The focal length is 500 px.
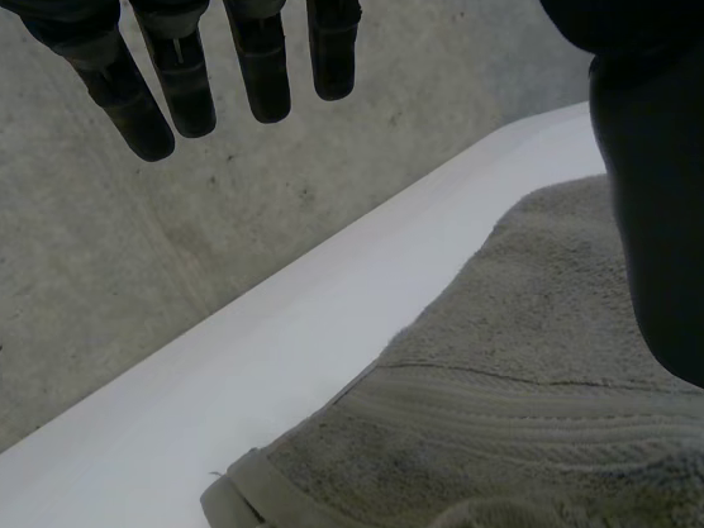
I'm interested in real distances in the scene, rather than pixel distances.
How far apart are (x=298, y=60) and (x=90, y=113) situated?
11.48 inches

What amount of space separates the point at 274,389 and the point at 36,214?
0.382 meters

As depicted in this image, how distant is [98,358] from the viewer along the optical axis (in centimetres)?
59.2

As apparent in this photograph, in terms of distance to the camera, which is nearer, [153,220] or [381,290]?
[381,290]

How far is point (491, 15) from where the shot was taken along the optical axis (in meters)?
0.921

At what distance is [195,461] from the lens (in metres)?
0.327

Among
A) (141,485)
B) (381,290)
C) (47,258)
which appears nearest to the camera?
(141,485)

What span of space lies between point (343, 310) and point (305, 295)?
0.100 meters

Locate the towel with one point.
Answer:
[512,452]

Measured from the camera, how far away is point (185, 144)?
0.642 meters

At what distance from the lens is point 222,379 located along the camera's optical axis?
439 millimetres

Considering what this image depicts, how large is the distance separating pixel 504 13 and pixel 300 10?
0.430 m

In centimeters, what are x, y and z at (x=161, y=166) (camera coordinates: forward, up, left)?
(62.7, 12.3, 24.1)

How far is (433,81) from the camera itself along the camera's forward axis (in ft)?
2.798

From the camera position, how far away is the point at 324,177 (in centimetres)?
74.9

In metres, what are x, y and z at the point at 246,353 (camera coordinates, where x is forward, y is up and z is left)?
(0.467, -0.085, 0.100)

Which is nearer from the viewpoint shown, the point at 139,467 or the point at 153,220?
the point at 139,467

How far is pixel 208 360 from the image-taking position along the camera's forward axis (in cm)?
50.3
